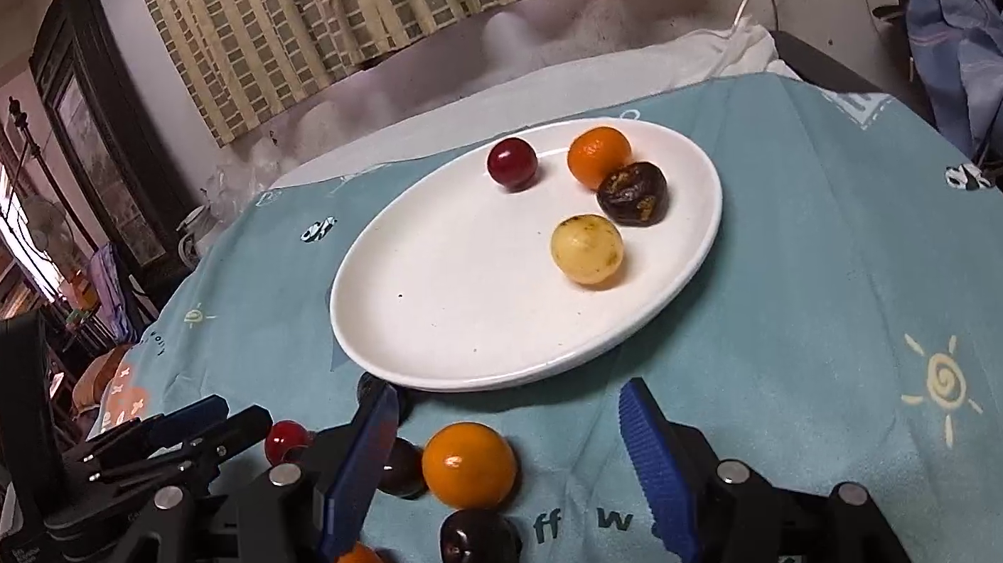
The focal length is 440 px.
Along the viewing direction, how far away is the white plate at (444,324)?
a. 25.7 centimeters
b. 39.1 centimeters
a. 25.7 centimeters
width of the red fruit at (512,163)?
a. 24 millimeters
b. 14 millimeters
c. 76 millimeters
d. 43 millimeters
d. 43 millimeters
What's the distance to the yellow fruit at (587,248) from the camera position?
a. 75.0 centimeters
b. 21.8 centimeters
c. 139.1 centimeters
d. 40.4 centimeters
b. 21.8 centimeters
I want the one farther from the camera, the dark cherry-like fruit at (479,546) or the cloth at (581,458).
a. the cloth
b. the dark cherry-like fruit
a. the cloth
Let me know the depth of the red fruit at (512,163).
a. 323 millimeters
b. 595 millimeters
a. 323 millimeters
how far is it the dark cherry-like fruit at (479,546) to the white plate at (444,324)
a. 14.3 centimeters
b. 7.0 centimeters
a. 14.3 centimeters
